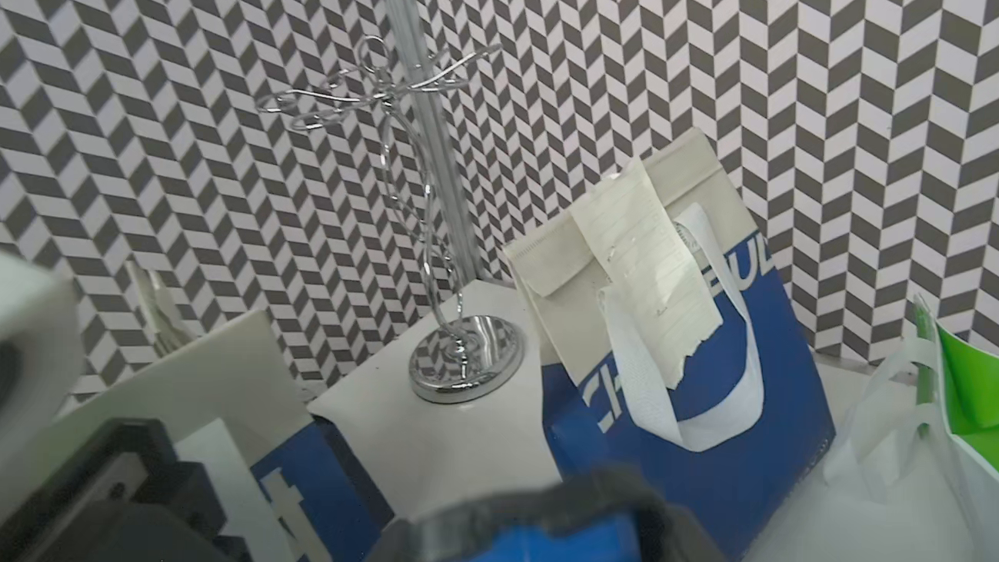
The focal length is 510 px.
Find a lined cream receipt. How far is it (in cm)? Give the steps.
Pixel: (644, 257)
Edges: (603, 182), (693, 349)
Apparent size = √((693 - 603)² + (349 - 182)²) = 190 px
True size ≈ 12.3 cm
Depth = focal length × true size / apparent size = 510 × 12.3 / 190 = 33.0 cm
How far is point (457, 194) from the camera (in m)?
0.821
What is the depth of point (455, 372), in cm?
62.6
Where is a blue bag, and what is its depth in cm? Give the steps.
Pixel: (649, 350)
Edges: (591, 189), (745, 552)
Apparent size = √((745 - 591)² + (552 - 189)²) = 394 px
True size ≈ 26.1 cm
Depth = focal length × true size / apparent size = 510 × 26.1 / 394 = 33.8 cm
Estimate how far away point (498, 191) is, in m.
0.762
